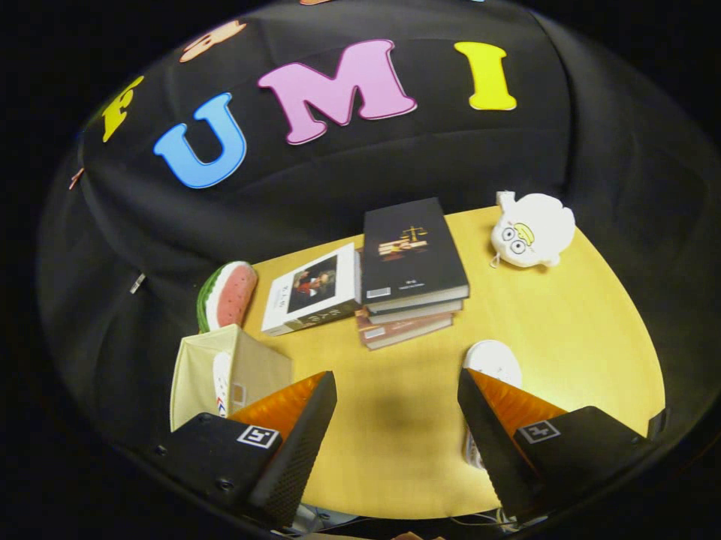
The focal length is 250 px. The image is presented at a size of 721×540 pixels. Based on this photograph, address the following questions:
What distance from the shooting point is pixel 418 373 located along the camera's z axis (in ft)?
1.230

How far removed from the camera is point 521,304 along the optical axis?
0.380 metres

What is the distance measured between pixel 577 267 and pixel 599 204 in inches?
18.44

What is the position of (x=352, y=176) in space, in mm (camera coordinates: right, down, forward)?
(-32, -326, 704)

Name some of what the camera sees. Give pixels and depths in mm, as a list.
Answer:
- watermelon-slice toy [229, 294]: 625 mm
- white book [312, 292]: 531 mm
- white plush toy [532, 229]: 388 mm
- yellow table [586, 345]: 258 mm
- cream fabric storage box [255, 369]: 371 mm

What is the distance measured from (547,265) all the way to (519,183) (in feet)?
1.533

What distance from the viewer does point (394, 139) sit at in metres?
0.607

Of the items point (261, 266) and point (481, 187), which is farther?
point (261, 266)

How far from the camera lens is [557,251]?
14.76 inches

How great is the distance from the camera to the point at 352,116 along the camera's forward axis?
1.825ft

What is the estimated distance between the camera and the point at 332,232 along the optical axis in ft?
2.813

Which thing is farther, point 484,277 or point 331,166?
point 331,166

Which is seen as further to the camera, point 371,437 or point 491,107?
point 491,107

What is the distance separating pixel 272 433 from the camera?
0.069 m

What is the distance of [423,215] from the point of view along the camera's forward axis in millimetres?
503

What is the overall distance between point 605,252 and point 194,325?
1.897 metres

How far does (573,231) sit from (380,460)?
24.63 inches

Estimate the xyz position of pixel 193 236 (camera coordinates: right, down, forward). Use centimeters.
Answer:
(-68.6, -16.0, 82.7)
